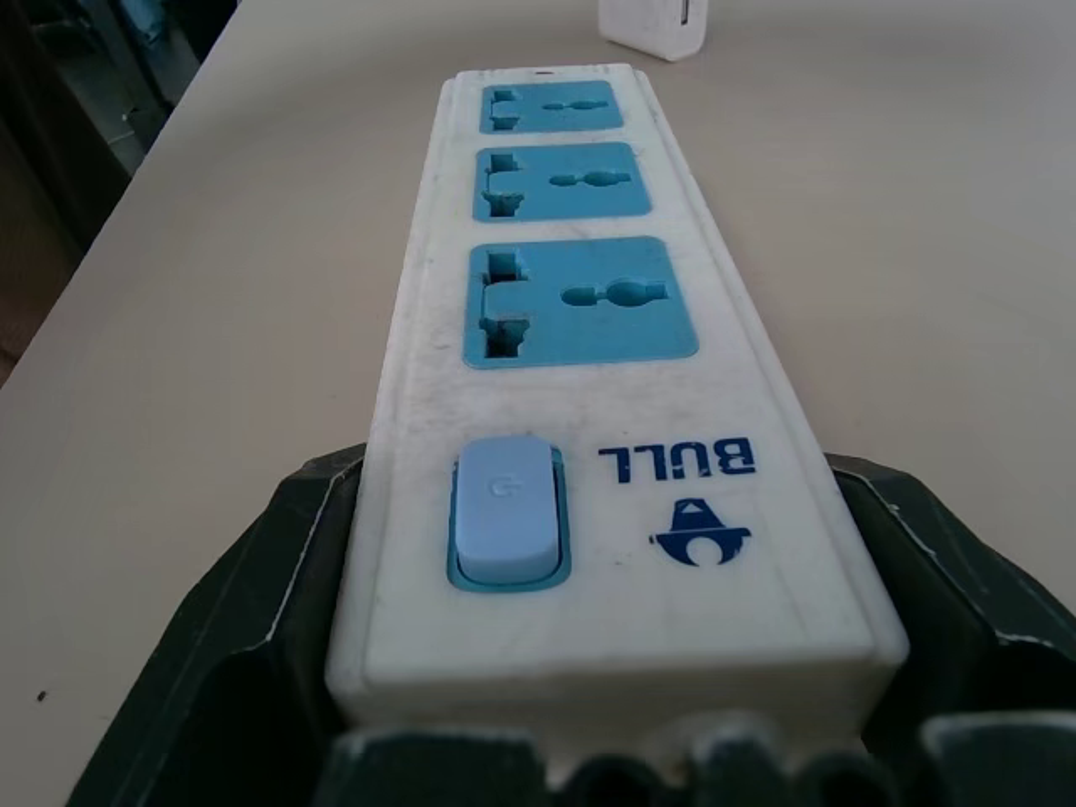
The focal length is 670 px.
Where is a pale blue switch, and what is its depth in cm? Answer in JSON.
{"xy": [506, 538], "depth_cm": 6.7}
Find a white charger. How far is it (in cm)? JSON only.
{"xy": [666, 29], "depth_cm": 25.1}
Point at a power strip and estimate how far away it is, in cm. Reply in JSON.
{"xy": [607, 547], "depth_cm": 6.9}
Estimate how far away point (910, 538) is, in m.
0.066
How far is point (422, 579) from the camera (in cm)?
6.7
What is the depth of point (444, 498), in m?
0.074
